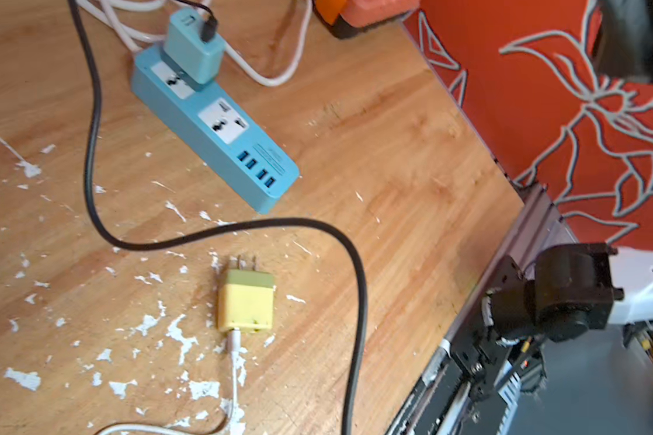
Is the breadth of the blue power strip smaller than 8 cm? Yes or no? yes
What is the depth value of the blue power strip, in cm? 34.1 cm
